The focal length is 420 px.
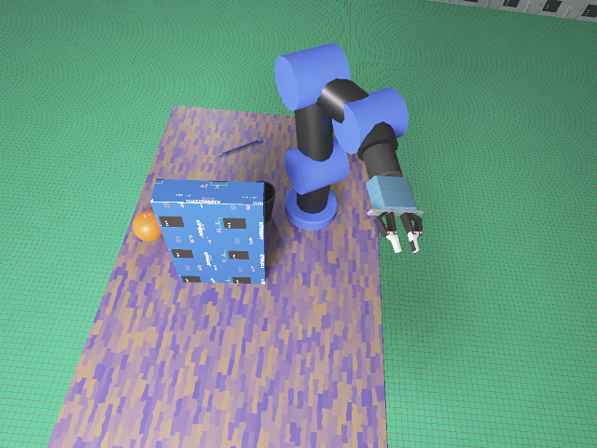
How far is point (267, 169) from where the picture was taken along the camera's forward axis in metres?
1.150

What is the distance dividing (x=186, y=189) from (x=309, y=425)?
0.493 meters

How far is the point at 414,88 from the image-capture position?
264.3 centimetres

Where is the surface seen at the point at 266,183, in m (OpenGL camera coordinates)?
(-0.077, 0.097, -0.999)

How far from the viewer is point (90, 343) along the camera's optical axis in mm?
855

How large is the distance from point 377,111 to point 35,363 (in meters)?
1.565

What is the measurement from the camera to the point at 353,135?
0.791 m

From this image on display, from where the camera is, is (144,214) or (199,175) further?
(199,175)

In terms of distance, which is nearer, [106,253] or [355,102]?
[355,102]

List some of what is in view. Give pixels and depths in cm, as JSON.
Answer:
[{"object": "box", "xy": [213, 229], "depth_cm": 76.8}]

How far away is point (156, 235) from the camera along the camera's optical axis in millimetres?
968

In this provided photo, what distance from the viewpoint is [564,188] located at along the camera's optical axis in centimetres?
222.6

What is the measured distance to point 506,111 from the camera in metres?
2.561

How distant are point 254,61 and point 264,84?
9.68 inches

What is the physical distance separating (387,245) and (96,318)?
1.367 m

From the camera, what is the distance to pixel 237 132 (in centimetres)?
122.7

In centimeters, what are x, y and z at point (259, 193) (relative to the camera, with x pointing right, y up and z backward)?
(-6.7, 5.2, -72.3)

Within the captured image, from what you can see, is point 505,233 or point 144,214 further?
point 505,233
